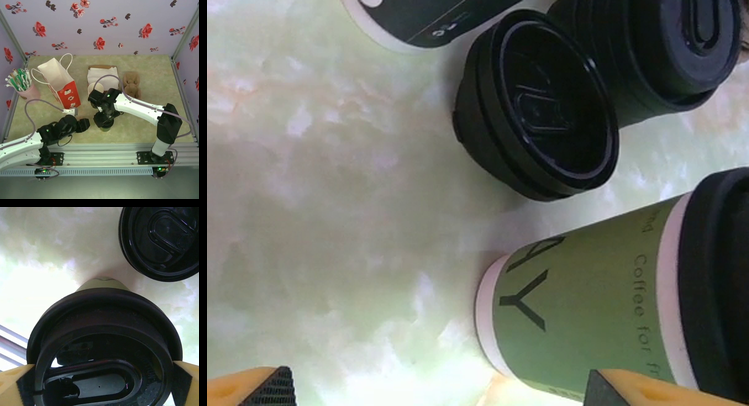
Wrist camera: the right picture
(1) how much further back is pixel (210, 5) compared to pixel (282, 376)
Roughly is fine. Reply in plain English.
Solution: Depth-wise, pixel (210, 5) exceeds pixel (282, 376) by 3 inches.
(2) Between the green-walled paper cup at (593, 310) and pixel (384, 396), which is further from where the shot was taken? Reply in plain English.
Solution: Of pixel (384, 396) and the green-walled paper cup at (593, 310), the one with the larger depth is pixel (384, 396).
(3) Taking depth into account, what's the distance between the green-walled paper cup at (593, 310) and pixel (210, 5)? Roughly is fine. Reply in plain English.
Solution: The Euclidean distance from the green-walled paper cup at (593, 310) to pixel (210, 5) measures 7 inches.
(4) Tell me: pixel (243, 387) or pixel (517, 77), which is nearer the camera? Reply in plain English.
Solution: Looking at pixel (243, 387) and pixel (517, 77), what sits nearer the lens is pixel (243, 387).
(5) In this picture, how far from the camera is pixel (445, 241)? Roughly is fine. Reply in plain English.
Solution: The estimated depth of pixel (445, 241) from the camera is 9 inches.
